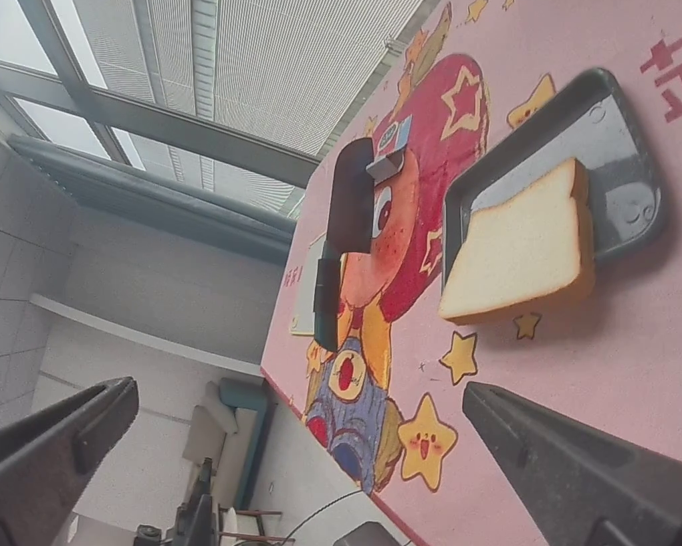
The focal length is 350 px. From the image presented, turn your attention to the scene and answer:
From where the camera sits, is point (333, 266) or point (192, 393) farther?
point (192, 393)

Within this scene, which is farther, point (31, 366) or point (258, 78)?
point (31, 366)

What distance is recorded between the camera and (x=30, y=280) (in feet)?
8.81

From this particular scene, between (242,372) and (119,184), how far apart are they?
2.51 meters

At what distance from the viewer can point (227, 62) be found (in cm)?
110.4

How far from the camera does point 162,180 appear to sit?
215.2cm

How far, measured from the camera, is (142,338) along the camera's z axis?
125.53 inches

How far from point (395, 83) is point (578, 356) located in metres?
0.50

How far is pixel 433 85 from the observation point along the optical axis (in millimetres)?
372

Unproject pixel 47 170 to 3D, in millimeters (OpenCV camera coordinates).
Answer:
(-2396, -764, 2168)

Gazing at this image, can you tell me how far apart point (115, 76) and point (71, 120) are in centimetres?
86.9

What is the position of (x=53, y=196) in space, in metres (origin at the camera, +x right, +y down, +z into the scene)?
(-2.797, -0.659, 2.664)

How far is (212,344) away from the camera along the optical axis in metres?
3.79

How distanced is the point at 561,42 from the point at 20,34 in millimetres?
2047

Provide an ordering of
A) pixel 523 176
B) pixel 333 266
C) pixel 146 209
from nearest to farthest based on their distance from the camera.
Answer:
pixel 523 176, pixel 333 266, pixel 146 209

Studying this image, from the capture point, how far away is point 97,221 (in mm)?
3364

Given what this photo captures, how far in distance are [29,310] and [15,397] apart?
1038 mm

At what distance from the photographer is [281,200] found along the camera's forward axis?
97.99 inches

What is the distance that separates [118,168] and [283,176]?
51.69 inches

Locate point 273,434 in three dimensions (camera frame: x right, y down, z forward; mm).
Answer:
(-678, 1732, 3553)

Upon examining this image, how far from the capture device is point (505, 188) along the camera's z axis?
8.89 inches

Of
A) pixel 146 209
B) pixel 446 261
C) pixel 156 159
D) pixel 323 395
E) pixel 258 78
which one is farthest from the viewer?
pixel 146 209

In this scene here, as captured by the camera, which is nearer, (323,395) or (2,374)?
(323,395)
